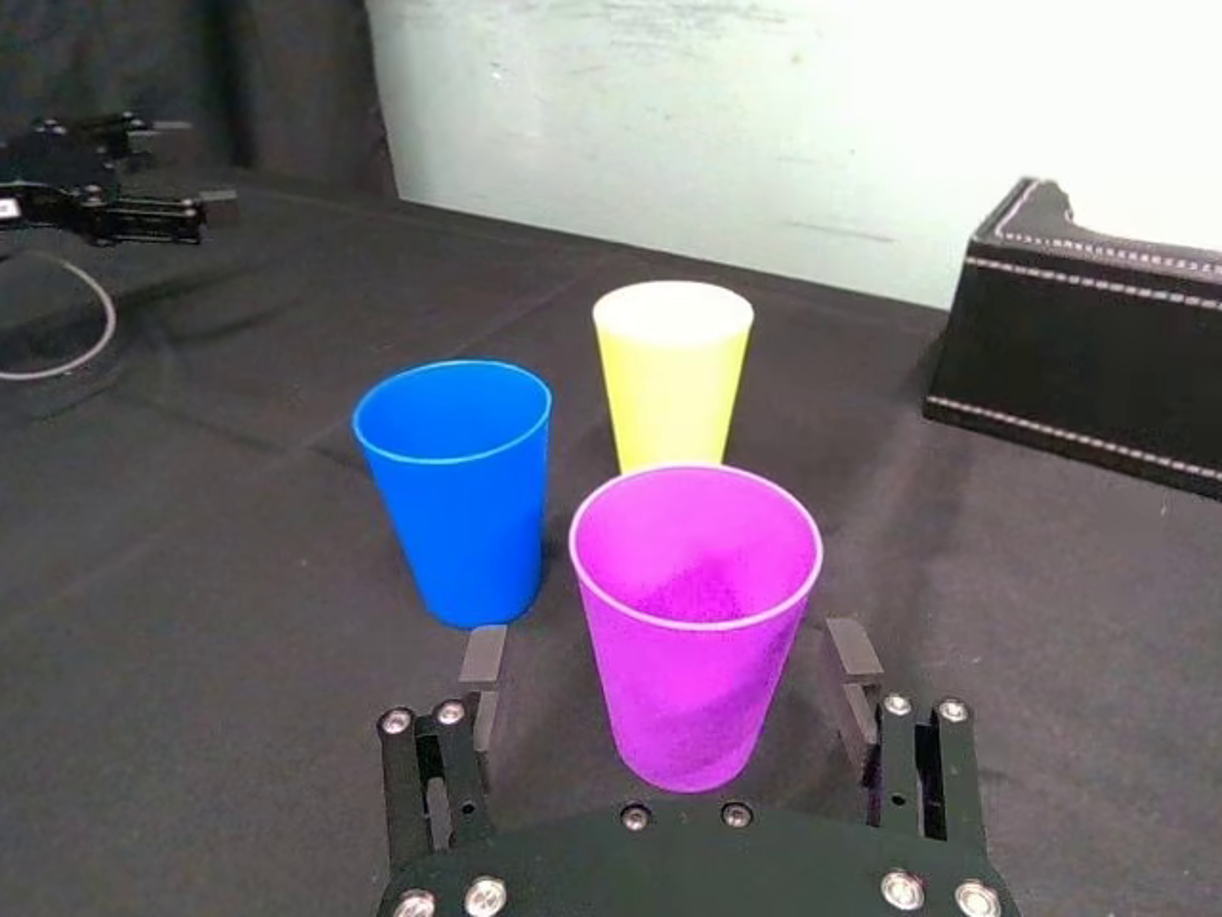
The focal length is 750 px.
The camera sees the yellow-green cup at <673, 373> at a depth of 28.4 cm.
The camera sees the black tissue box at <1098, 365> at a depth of 32.9 cm.
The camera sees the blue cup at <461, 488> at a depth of 22.3 cm.
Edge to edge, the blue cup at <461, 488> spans 5.2 cm.
